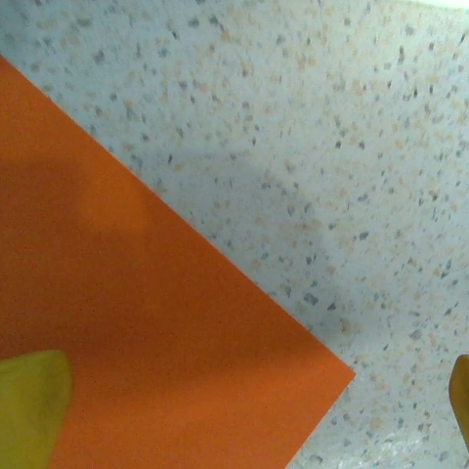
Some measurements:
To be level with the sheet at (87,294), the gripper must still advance 1 inch.
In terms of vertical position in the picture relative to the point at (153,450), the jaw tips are further up.
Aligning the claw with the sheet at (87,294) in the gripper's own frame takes 2 inches to the left and 0 inches up.
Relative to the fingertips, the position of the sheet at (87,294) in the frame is higher.
